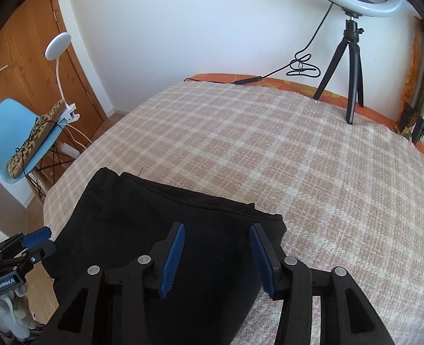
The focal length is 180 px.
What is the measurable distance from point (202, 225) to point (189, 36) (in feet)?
1.943

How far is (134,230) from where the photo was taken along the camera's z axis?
0.162 m

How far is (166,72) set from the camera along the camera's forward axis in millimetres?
663

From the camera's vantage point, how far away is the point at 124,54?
0.727 m

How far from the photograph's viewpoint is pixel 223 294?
0.111 meters

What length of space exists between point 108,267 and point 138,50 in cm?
88.4

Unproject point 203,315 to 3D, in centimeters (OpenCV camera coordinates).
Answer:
(-0.8, 11.2, 10.5)

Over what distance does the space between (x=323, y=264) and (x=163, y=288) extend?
0.465ft

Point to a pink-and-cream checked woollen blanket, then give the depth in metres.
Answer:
(271, 159), 0.214 metres

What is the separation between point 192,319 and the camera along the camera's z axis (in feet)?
0.342

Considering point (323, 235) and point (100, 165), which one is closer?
point (323, 235)

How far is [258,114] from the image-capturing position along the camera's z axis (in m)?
0.287

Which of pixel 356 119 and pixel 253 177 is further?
pixel 356 119

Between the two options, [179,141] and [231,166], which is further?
[179,141]

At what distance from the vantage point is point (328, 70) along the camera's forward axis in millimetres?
240

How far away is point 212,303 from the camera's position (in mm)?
109

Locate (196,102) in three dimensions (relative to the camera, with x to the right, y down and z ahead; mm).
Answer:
(-33, -152, 365)

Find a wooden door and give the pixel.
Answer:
(27, 68)

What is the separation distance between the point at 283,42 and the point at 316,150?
30.9 centimetres
